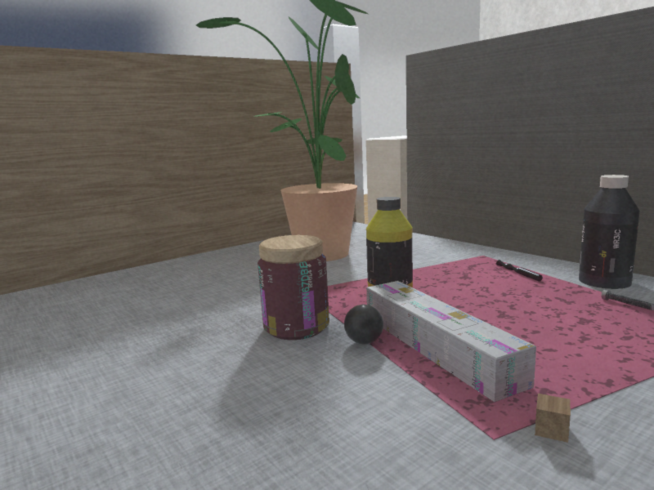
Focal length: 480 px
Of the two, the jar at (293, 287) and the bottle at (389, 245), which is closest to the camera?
jar
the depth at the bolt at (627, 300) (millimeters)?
540
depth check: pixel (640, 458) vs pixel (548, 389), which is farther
pixel (548, 389)
